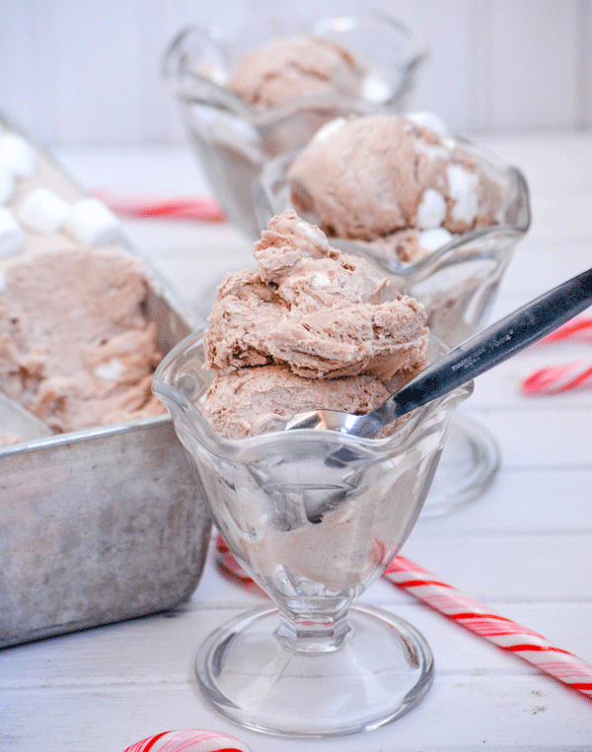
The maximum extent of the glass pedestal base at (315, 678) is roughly 6 centimetres.
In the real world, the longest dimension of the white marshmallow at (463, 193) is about 2 centimetres.
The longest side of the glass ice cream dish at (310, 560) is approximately 11 centimetres.
